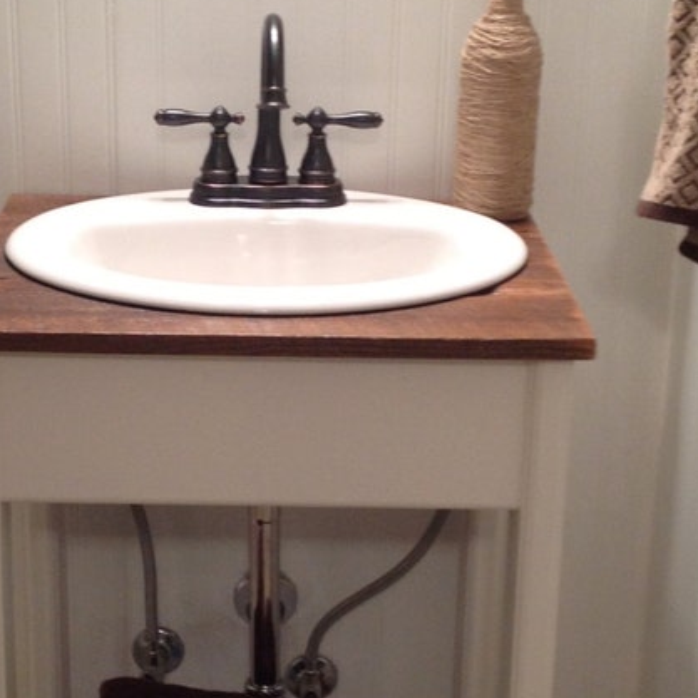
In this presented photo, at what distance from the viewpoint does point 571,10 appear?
4.95 feet

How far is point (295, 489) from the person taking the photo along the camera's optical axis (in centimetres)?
117

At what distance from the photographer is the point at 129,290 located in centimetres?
117

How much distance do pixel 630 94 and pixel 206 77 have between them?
466 millimetres

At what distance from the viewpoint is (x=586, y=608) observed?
5.66 feet

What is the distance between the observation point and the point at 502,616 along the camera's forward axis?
5.30 feet

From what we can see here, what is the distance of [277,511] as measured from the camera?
1558 millimetres

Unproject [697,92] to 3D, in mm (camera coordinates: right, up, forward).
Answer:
(291, 214, 1170)

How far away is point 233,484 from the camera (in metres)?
1.17

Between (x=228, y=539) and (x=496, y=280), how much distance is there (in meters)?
0.61

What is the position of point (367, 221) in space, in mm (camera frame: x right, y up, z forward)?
(19, 129, 1425)

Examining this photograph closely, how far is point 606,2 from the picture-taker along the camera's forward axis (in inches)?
59.3

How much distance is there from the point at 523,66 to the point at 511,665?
0.58 metres

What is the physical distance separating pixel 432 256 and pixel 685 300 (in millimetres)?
343

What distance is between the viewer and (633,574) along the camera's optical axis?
5.61 ft

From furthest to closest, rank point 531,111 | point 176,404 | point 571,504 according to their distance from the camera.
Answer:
point 571,504 > point 531,111 > point 176,404

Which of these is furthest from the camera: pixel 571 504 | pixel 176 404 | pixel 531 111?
pixel 571 504

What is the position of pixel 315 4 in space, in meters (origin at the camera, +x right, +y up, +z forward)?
(-0.04, 0.37, 1.50)

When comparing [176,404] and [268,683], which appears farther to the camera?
[268,683]

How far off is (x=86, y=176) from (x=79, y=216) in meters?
0.17

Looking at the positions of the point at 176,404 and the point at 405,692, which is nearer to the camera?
the point at 176,404

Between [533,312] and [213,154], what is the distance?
430 millimetres
